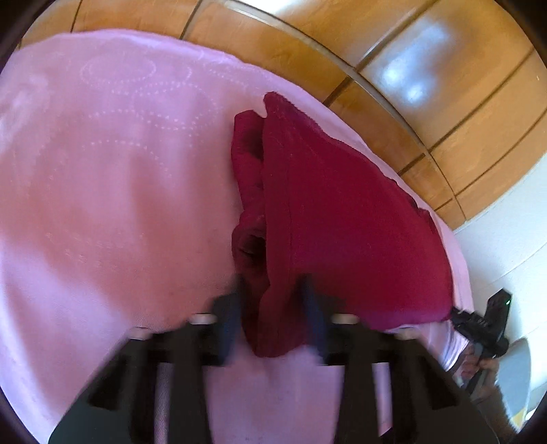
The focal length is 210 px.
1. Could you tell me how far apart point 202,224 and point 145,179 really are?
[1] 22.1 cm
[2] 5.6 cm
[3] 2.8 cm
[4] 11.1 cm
[2] 5.6 cm
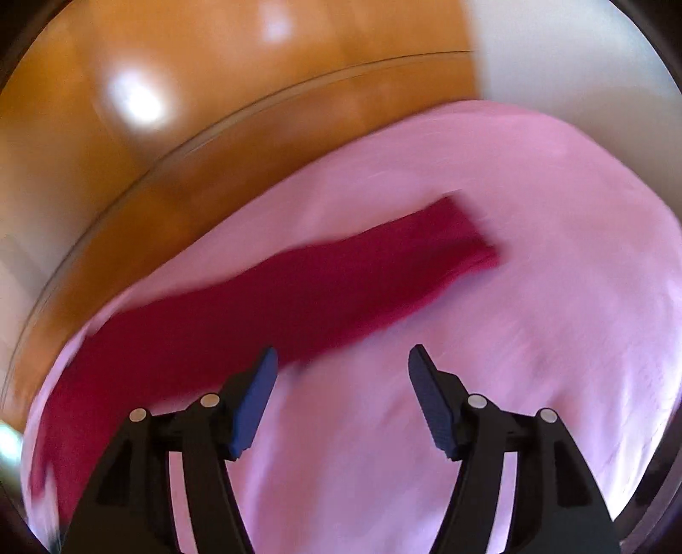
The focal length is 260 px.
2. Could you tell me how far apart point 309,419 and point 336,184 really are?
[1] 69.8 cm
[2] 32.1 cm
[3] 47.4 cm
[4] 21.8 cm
[2] 32.1 cm
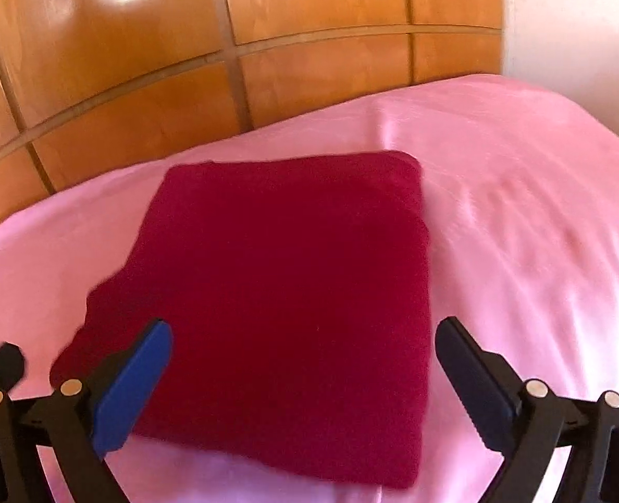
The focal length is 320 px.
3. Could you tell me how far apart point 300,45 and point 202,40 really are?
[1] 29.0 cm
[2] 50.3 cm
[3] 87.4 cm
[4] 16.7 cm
[4] 16.7 cm
